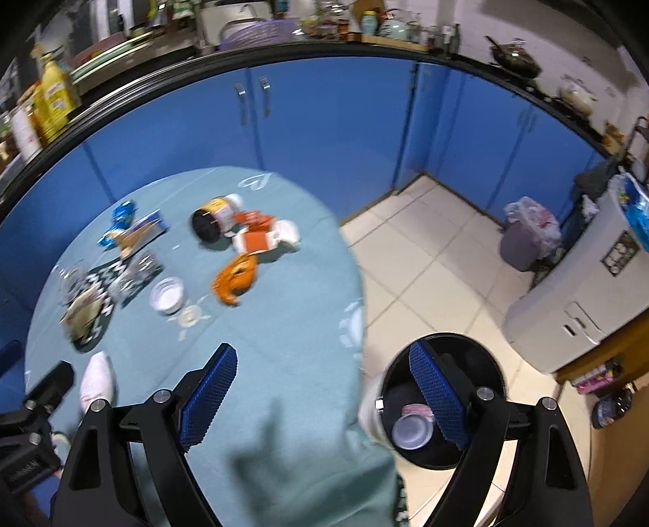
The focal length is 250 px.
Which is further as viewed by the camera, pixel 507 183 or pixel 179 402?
pixel 507 183

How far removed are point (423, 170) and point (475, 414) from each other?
1585mm

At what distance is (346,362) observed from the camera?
0.199m

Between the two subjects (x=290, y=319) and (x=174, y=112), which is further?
(x=174, y=112)

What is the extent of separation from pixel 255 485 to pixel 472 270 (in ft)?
3.786

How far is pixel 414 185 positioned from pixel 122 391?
152.9cm

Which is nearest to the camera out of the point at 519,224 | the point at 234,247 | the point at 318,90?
the point at 234,247

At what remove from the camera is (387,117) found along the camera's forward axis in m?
0.847

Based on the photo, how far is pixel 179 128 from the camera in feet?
1.308

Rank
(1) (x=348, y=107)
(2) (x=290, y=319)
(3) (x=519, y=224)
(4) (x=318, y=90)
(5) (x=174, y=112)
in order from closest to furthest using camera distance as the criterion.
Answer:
1. (2) (x=290, y=319)
2. (5) (x=174, y=112)
3. (4) (x=318, y=90)
4. (1) (x=348, y=107)
5. (3) (x=519, y=224)

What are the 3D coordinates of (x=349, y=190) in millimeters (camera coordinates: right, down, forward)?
(102, -299, 996)

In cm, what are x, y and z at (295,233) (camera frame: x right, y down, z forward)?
(-3.2, -3.4, 27.7)

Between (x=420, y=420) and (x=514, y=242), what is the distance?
3.217ft

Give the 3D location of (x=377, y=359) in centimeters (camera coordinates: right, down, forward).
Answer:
(17.5, 31.4, 77.4)

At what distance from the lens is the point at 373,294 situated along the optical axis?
36.43 inches

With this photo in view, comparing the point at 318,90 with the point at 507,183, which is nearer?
the point at 318,90

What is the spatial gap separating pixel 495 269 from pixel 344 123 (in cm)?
94.3

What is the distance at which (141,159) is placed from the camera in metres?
0.377

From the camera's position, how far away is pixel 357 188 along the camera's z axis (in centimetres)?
103.0

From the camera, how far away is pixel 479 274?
0.997 m

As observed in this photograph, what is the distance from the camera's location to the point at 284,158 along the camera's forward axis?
662 mm

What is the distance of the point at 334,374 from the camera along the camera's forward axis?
193mm

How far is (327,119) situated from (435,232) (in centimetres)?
76.4
